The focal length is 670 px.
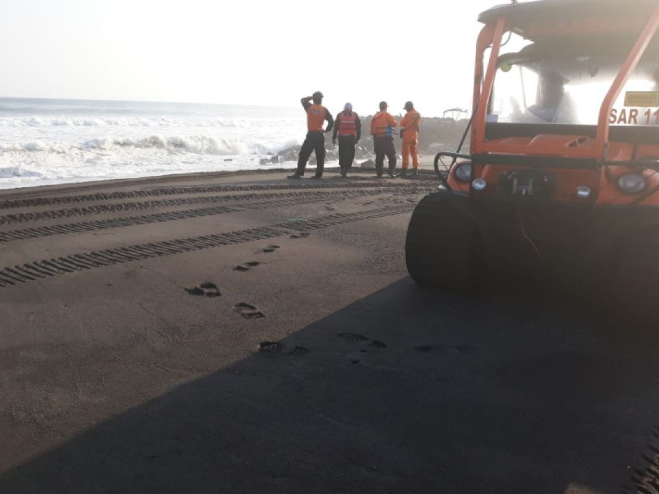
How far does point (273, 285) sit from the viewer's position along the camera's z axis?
576 centimetres

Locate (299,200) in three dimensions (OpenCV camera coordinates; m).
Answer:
(-0.47, -0.73, 10.51)

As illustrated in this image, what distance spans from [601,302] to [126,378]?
3.58 metres

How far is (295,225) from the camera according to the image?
853cm

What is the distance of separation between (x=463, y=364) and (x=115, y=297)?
277cm

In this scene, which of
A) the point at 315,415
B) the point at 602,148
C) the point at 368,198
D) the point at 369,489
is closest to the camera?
the point at 369,489

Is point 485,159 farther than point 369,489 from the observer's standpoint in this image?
Yes

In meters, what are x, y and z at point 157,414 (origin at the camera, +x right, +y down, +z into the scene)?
(-0.86, 0.84, 3.37)

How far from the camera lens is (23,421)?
3.26m

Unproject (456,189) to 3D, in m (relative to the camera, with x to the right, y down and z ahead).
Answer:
(1.01, -0.46, 5.31)

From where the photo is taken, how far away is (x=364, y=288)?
5.76 meters

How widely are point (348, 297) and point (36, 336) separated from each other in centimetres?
235

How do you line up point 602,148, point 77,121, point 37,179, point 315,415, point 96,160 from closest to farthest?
point 315,415
point 602,148
point 37,179
point 96,160
point 77,121

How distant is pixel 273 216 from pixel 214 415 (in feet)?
19.2

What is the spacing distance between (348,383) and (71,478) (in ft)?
5.15

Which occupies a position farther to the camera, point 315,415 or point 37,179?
point 37,179

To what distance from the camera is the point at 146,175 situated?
15432 mm

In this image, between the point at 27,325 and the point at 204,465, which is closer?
the point at 204,465

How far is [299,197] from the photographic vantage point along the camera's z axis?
10881 mm

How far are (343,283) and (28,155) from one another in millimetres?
16856

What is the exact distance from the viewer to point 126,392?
361 cm

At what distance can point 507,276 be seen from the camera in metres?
5.61

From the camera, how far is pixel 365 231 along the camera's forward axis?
828 centimetres
